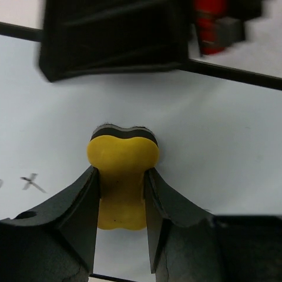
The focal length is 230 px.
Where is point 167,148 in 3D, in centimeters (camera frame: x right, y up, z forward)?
(1.6, -0.5, 14.8)

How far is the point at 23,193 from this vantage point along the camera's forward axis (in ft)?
0.58

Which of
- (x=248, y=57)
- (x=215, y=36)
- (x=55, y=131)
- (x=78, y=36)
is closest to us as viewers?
(x=215, y=36)

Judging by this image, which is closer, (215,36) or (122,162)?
(215,36)

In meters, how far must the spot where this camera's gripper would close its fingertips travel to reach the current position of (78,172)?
0.04

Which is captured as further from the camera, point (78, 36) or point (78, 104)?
point (78, 104)

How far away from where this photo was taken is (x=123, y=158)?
12.7 centimetres

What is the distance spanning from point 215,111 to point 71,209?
0.10m

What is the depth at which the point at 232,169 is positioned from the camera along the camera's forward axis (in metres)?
0.15

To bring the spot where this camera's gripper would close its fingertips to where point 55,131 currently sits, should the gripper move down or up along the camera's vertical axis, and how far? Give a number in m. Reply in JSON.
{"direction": "up", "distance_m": 0.025}

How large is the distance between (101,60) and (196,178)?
0.318ft

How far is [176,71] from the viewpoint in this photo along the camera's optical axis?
0.12 metres

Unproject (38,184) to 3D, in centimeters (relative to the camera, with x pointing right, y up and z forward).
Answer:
(-7.7, -3.3, 17.0)

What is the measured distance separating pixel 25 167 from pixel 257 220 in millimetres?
164

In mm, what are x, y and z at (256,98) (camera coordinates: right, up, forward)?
(63, 23, 129)

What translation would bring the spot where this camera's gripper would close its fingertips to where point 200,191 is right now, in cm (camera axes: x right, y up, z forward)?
(5.2, -1.6, 1.2)

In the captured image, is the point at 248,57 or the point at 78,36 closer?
the point at 78,36

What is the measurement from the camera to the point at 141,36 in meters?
0.09

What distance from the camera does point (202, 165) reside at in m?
0.15

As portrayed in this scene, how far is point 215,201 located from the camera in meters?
0.16

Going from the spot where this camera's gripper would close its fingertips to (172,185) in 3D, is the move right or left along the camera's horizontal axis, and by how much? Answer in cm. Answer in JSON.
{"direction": "right", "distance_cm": 3.3}

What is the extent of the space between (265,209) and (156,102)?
0.11 m

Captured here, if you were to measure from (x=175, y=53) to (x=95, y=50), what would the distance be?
39mm

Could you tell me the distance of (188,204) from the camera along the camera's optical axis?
0.09m

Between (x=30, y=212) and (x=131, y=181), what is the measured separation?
0.05m

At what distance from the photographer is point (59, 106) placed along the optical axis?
13.9cm

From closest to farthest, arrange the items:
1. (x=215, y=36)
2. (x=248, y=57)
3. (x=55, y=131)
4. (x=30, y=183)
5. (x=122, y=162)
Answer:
(x=215, y=36) < (x=122, y=162) < (x=55, y=131) < (x=30, y=183) < (x=248, y=57)
